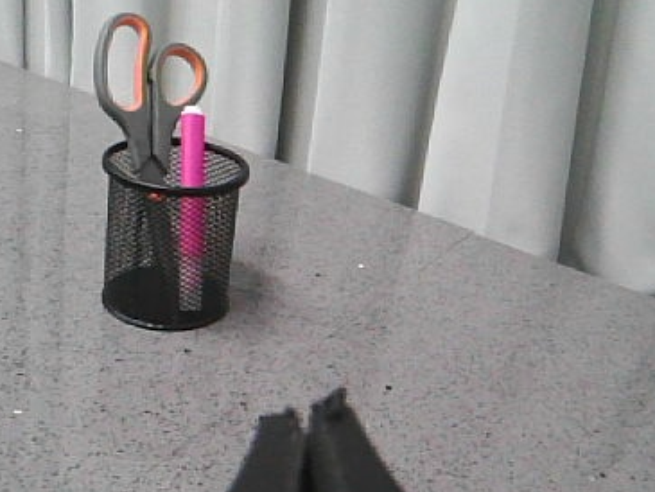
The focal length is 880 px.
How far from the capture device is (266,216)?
0.717 m

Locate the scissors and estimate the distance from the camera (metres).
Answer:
(146, 81), 0.546 metres

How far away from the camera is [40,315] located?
1.753 feet

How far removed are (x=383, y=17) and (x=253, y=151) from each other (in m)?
0.193

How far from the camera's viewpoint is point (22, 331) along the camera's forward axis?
1.697ft

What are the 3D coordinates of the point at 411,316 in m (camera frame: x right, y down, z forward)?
(0.058, 0.049, 0.603)

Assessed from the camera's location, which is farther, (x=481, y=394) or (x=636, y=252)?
(x=636, y=252)

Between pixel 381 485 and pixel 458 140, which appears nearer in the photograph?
pixel 381 485

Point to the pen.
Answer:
[192, 153]

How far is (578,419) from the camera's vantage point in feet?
1.711

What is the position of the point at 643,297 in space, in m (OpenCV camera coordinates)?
(0.242, 0.039, 0.683)

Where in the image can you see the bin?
(174, 243)

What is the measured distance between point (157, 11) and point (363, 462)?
85.2 cm

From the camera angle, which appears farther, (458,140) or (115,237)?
(458,140)

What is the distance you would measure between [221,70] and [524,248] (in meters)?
0.334

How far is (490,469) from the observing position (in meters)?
0.466

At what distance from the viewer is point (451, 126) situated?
0.745 metres

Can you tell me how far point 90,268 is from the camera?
59.7 cm

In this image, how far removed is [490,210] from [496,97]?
9.5 cm

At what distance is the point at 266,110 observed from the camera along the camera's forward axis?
0.839 metres
